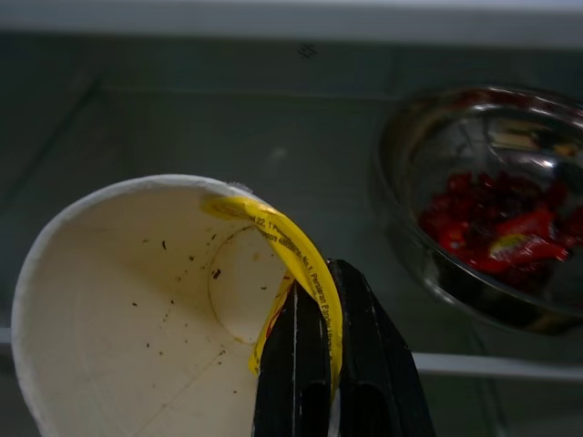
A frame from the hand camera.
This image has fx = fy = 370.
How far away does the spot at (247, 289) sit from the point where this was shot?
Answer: 6.1 inches.
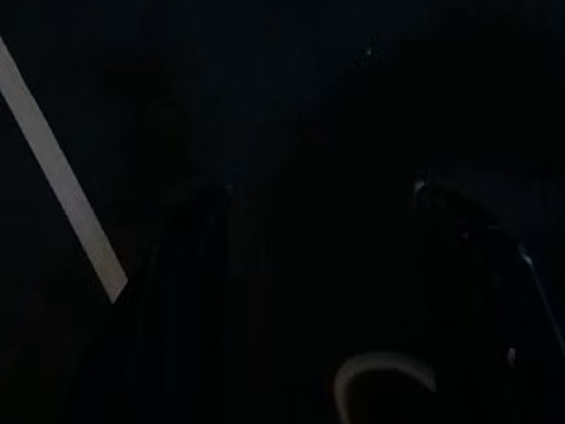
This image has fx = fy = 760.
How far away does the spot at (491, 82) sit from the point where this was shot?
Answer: 24.2 inches.
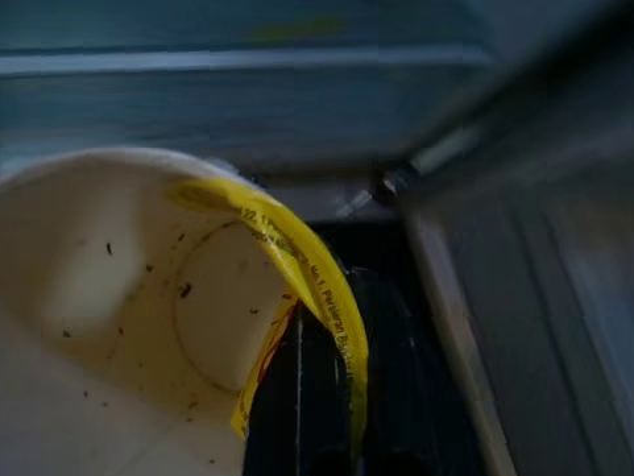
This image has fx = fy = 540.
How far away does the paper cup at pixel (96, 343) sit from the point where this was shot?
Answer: 5.2 inches.
